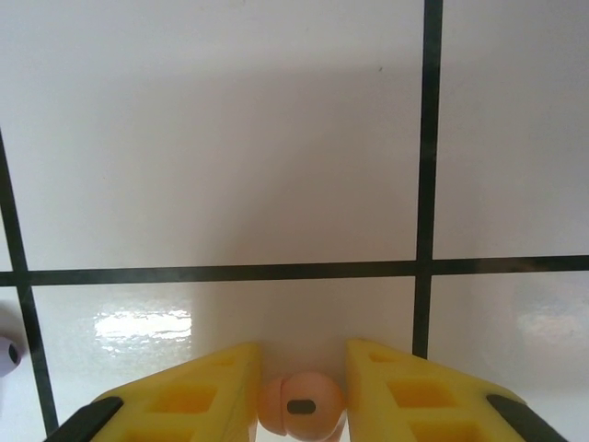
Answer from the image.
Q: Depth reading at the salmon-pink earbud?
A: 9.0 centimeters.
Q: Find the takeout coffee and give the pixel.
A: Not in this picture.
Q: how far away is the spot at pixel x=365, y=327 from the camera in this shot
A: 9.2 centimeters.
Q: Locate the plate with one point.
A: No plate in view.
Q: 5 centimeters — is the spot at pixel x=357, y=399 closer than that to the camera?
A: No.
